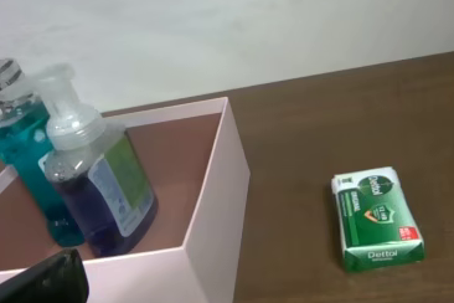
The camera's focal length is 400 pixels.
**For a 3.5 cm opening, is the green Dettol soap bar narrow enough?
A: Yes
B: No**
B

